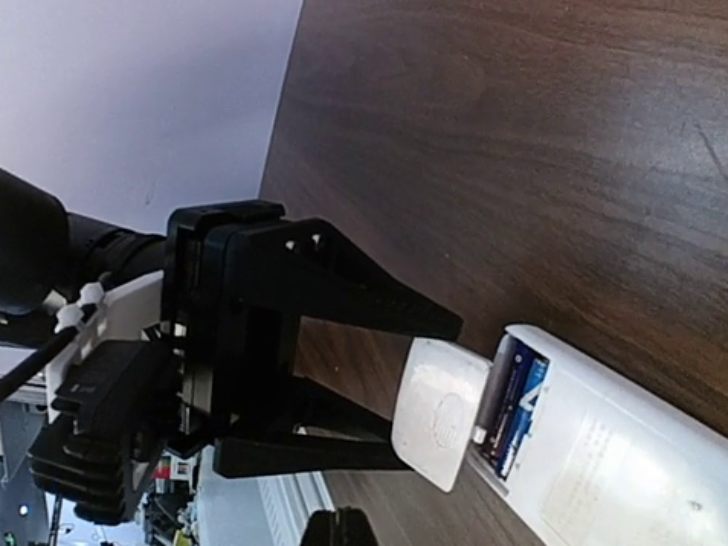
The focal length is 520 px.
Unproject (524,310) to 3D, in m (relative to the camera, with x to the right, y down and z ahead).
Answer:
(0.058, 0.014, 0.183)

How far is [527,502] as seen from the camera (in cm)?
14.4

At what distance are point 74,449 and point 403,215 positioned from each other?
0.702 ft

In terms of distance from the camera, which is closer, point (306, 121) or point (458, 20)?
point (458, 20)

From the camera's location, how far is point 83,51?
539mm

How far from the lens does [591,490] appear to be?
0.121m

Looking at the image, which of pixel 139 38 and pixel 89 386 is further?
pixel 139 38

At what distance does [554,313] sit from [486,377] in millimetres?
37

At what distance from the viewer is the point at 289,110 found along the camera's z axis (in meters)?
0.551

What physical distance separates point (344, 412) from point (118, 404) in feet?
0.373

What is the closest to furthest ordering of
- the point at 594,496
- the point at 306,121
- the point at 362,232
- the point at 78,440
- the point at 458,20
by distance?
the point at 78,440, the point at 594,496, the point at 458,20, the point at 362,232, the point at 306,121

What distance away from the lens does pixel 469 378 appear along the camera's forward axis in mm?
156

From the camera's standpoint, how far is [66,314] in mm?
127

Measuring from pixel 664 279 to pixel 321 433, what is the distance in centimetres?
15.9

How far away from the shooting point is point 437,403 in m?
0.164

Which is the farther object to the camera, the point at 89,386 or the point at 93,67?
the point at 93,67

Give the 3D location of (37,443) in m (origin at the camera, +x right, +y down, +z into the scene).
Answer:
(-0.075, 0.040, 0.099)

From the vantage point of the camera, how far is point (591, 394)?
0.129 m

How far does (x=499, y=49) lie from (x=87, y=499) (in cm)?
22.3

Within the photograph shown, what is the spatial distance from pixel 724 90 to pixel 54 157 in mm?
699

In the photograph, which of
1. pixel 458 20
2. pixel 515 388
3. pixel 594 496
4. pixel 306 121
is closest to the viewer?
pixel 594 496

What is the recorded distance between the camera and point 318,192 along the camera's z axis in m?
0.426

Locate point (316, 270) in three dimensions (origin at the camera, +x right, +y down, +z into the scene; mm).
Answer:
(-15, -1, 163)
